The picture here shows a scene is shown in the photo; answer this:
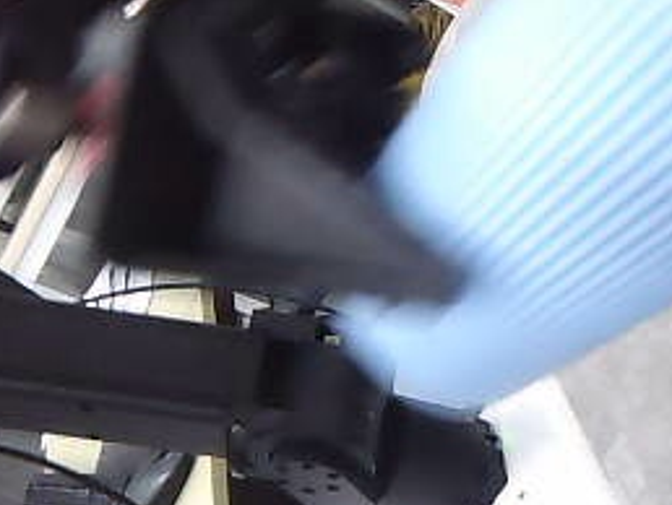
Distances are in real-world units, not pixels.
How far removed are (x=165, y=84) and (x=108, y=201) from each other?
0.028 m

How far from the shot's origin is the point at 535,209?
213 mm

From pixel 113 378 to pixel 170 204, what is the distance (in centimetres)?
26.6

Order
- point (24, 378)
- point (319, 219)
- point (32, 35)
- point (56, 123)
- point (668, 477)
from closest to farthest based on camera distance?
point (319, 219), point (32, 35), point (56, 123), point (668, 477), point (24, 378)

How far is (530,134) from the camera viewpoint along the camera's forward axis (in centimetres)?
20.6

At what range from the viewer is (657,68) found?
7.37 inches

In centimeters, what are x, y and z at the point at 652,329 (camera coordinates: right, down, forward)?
(14.5, 3.5, 53.0)

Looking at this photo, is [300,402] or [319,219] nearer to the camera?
[319,219]

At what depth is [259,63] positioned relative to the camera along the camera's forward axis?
0.270 m

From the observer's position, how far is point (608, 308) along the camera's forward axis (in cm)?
22.7

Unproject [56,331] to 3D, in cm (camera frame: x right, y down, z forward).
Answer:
(-11.9, 3.5, 53.0)

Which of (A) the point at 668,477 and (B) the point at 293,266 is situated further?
(A) the point at 668,477

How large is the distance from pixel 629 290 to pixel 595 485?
325 millimetres

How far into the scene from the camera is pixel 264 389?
52.3 centimetres

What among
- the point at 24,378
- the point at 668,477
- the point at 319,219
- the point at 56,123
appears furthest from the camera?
the point at 24,378

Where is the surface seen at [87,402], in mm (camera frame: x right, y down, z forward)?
(-105, 64, 522)

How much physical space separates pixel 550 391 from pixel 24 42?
35.3 centimetres

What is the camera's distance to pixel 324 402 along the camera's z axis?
1.726ft

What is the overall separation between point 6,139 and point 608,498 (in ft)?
1.002

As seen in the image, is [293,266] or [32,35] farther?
[32,35]

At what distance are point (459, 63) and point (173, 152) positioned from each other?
0.246 ft

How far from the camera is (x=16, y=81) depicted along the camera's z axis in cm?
32.3

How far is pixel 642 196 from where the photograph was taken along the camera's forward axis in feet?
0.660
